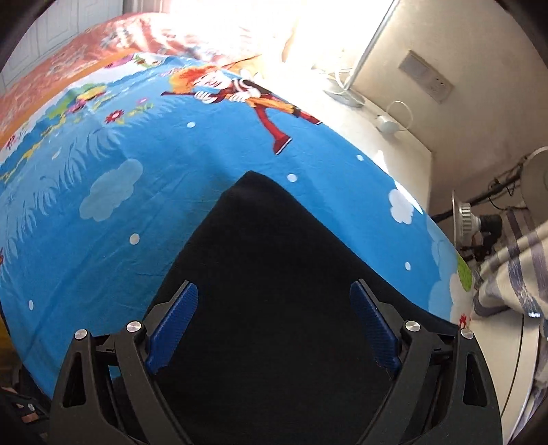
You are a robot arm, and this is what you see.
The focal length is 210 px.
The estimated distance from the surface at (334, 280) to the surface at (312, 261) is 2.7 cm.
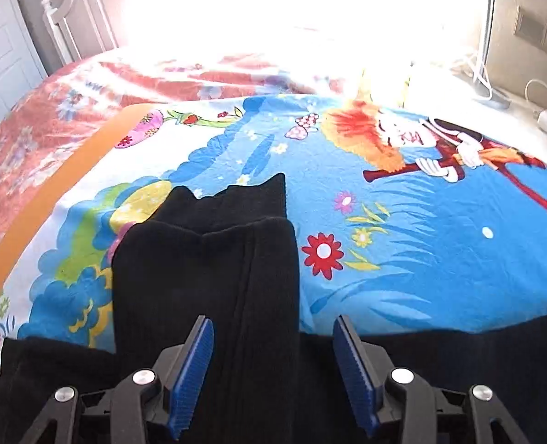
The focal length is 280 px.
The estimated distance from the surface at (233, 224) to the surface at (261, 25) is 68.7 cm.
